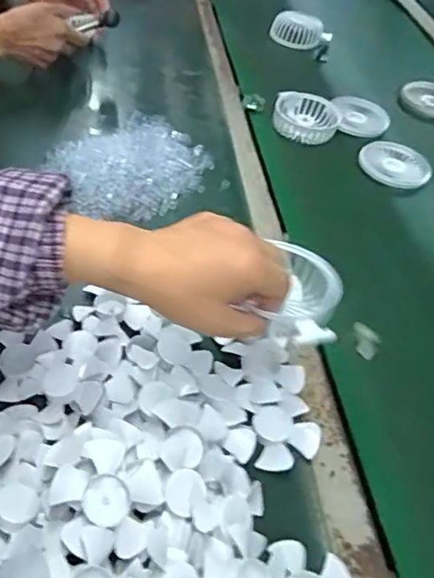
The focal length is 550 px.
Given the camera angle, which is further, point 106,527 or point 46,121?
point 46,121

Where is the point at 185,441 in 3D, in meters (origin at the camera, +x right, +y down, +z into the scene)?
(-0.028, 0.115, 0.436)

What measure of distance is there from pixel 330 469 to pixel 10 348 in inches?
11.21

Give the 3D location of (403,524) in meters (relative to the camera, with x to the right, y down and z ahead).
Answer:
(0.171, 0.224, 0.599)

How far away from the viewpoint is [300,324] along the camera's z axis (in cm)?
42.4

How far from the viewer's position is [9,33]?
689mm

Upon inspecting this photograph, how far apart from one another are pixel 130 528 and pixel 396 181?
0.587m

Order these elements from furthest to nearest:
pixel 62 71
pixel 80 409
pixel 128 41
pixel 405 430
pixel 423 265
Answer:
pixel 128 41 > pixel 62 71 > pixel 423 265 > pixel 405 430 > pixel 80 409

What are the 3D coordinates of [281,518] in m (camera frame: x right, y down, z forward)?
(0.043, 0.168, 0.441)

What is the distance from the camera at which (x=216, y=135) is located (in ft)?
2.483

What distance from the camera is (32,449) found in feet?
1.372

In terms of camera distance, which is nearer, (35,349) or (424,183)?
(35,349)

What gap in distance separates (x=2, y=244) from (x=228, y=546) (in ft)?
0.843

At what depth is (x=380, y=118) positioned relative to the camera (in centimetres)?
87.5

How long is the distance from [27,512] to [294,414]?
23.1 cm

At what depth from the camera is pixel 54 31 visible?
2.331 ft

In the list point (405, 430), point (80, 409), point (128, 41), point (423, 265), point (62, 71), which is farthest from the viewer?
point (128, 41)

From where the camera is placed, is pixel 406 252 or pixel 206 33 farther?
pixel 206 33

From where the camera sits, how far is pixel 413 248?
2.399 feet

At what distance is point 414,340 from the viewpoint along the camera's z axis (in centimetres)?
68.8

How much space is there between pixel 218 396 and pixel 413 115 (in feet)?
2.147

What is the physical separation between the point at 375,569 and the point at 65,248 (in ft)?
1.054

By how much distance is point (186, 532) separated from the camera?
39.5 cm
